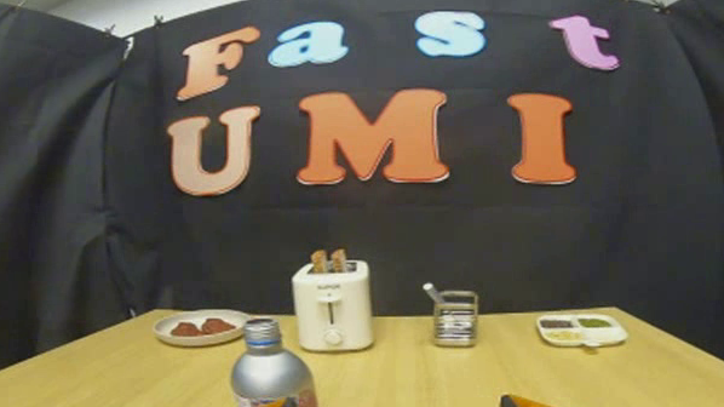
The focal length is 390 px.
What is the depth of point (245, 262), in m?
0.96
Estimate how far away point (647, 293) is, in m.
0.83
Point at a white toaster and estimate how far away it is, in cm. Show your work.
Location: (332, 304)
Endpoints: (294, 308), (369, 304)
Size in pixels = sqrt((369 - 294)**2 + (308 - 304)**2) = 75 px
Physical size ~ 13.8 cm
Depth = focal length * physical size / size in pixels = 390 * 13.8 / 75 = 71.8 cm
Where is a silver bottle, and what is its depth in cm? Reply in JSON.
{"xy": [275, 385], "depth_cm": 28.4}
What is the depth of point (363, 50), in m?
0.85
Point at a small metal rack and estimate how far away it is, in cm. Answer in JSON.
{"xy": [455, 316], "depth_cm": 71.5}
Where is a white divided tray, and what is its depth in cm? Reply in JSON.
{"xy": [581, 328], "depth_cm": 69.1}
